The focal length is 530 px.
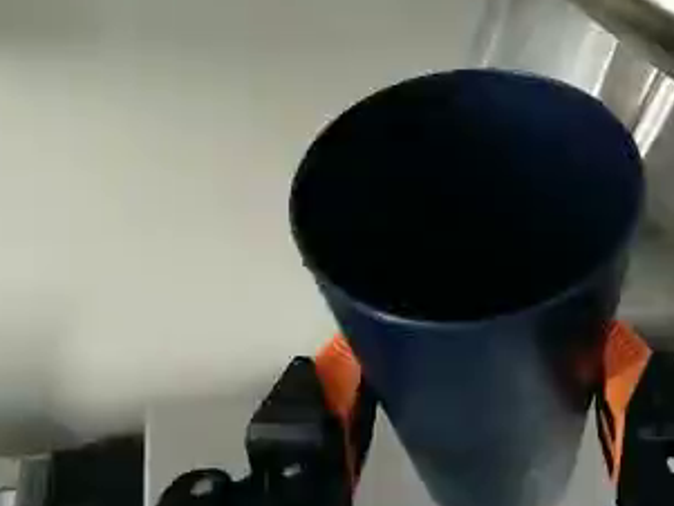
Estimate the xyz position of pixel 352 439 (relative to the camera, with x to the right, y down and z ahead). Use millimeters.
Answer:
(5, 51, 151)

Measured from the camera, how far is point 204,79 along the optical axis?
1.474ft

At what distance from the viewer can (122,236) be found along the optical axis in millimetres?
518

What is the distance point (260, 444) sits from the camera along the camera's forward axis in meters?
0.130

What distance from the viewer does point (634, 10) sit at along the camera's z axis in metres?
0.164

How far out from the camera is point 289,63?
1.483 feet

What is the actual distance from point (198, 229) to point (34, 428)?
276 millimetres

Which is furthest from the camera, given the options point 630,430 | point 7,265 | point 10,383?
point 10,383

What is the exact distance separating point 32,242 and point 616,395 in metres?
0.488

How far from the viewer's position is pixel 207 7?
1.369ft

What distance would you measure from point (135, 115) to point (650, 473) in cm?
43.7

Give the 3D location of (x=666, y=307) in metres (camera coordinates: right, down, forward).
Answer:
(0.297, 0.052, 0.437)

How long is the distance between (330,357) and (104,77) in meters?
0.352

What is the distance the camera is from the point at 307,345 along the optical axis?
2.134 ft

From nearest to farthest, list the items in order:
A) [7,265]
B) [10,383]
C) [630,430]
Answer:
1. [630,430]
2. [7,265]
3. [10,383]

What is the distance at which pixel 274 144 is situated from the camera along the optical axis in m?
0.491

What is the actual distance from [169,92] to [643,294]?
0.425 m

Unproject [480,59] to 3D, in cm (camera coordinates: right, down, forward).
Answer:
(12.6, -17.4, 46.0)

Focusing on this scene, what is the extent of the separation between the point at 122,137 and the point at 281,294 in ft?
0.699

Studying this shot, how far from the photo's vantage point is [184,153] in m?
0.482

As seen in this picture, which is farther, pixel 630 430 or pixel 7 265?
pixel 7 265

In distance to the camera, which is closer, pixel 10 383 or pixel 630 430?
pixel 630 430
